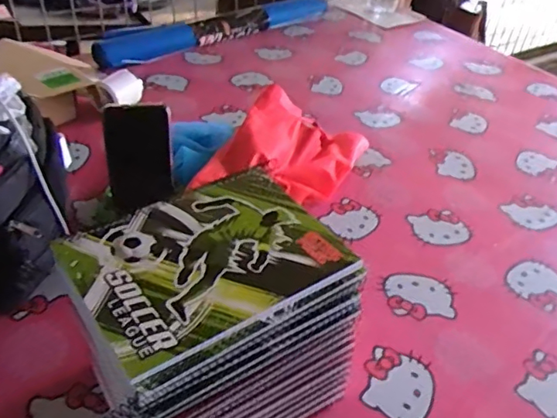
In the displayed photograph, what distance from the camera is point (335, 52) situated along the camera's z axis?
1190 mm

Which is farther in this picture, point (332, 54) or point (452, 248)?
point (332, 54)

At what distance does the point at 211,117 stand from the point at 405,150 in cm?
33.4

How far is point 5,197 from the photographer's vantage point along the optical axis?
0.551 metres

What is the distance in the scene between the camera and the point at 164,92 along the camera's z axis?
39.89 inches

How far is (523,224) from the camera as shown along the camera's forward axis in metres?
0.783

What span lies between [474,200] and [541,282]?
0.556 ft

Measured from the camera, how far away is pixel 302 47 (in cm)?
120.0

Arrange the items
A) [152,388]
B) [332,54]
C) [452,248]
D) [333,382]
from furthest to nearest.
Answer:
1. [332,54]
2. [452,248]
3. [333,382]
4. [152,388]

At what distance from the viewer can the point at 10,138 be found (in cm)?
57.4

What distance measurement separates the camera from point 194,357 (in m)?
0.365

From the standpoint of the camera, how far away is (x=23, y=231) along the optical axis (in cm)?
54.5

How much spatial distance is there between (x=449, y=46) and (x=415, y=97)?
287 mm

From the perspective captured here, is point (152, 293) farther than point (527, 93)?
No

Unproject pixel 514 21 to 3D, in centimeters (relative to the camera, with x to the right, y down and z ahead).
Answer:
(88.9, -70.6, 206.2)

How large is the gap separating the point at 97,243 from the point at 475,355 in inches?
16.27

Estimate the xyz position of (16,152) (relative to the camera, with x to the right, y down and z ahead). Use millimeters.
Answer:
(-275, -59, 576)

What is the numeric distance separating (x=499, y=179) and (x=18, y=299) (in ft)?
2.320

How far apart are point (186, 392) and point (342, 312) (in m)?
0.143

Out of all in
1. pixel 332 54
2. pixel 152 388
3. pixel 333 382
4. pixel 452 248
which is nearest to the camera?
pixel 152 388

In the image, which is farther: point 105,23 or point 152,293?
point 105,23

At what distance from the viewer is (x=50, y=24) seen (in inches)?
44.25

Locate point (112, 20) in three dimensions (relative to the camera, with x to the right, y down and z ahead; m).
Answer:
(-0.377, -0.428, 1.247)
